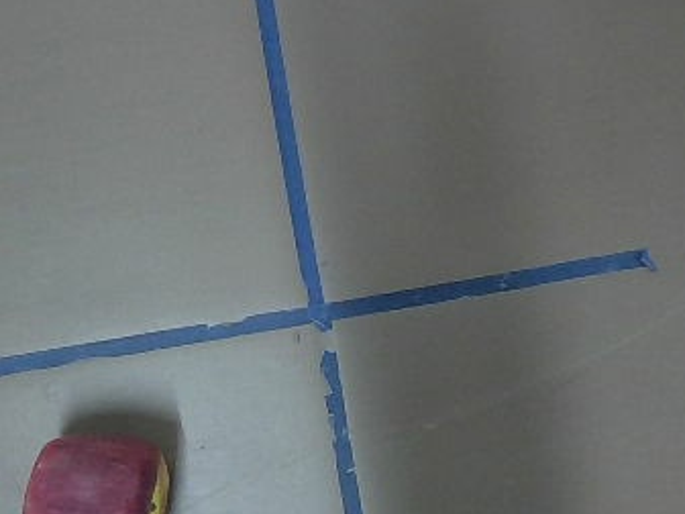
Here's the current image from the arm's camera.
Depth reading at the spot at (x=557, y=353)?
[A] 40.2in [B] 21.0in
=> [B] 21.0in
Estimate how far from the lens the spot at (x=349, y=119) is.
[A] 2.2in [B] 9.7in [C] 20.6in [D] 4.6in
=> [C] 20.6in
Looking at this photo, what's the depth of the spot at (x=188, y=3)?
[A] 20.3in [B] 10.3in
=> [A] 20.3in
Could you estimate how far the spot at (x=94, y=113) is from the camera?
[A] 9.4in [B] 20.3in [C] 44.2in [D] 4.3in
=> [B] 20.3in
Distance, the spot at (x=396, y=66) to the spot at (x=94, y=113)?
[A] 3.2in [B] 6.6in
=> [B] 6.6in
